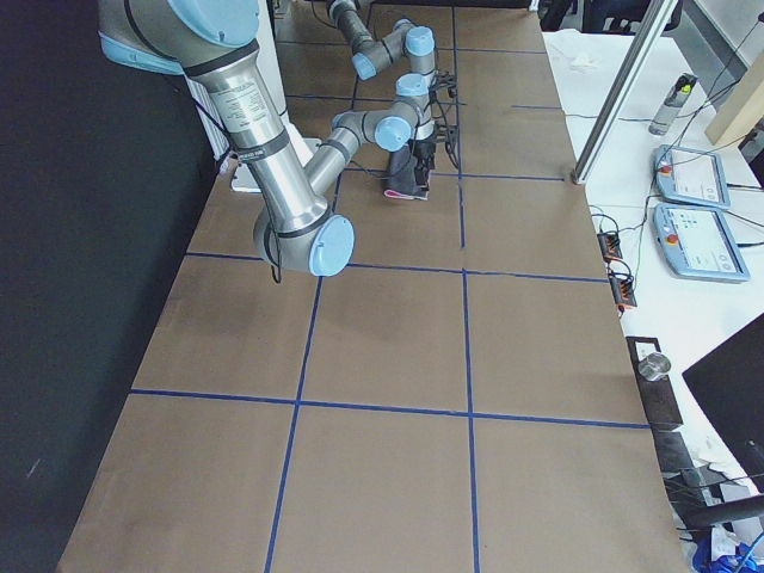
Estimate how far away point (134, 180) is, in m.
1.12
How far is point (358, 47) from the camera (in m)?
1.35
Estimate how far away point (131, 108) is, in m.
1.08
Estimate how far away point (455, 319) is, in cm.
115.7
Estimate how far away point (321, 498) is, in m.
0.91
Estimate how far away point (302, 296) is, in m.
1.19
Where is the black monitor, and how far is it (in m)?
(727, 381), 0.884 m
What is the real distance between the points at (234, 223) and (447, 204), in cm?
66.3
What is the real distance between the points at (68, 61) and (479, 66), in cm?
151.9
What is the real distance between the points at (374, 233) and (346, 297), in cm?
24.2
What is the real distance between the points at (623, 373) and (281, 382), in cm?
82.8
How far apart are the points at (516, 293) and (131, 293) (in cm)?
103.2
